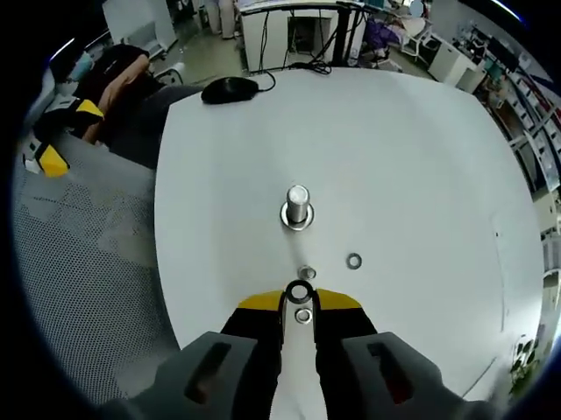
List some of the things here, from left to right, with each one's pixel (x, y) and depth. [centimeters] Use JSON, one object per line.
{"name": "black computer mouse", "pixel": [226, 89], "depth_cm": 26.4}
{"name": "silver metal bolt", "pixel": [297, 197], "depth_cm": 14.9}
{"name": "silver metal bolt", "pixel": [306, 273], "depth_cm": 19.3}

